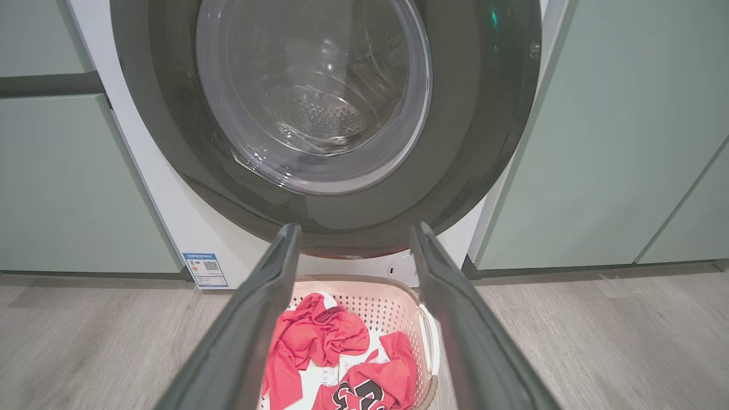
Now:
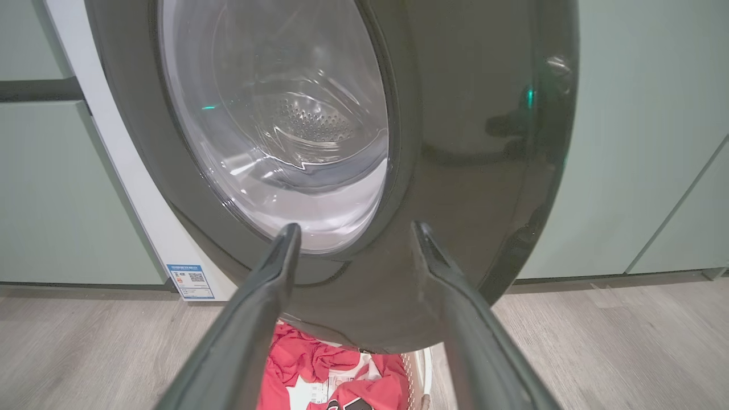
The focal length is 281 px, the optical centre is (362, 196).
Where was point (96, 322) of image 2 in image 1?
[115, 310]
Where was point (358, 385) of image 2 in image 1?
[368, 368]
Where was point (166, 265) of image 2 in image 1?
[182, 254]
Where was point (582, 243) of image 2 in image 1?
[591, 232]
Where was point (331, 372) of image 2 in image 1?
[342, 357]
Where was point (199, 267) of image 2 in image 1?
[214, 256]
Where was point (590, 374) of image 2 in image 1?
[598, 362]
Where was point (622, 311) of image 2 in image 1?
[631, 301]
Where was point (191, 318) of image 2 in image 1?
[205, 305]
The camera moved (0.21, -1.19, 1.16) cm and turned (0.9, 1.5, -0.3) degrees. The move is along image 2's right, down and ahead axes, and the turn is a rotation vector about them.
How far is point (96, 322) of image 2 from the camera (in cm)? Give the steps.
In image 1: (115, 310)
Lens distortion: too large to triangulate
Depth ≈ 60.3 cm
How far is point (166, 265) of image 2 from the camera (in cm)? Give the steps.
In image 1: (182, 254)
Lens distortion: small
With the camera's turn undone = (182, 254) rotated by (-0.9, -1.5, 0.3) degrees = (170, 259)
Parallax in y = 259 − 265 = -6 px, too small to triangulate
Depth ≈ 54.9 cm
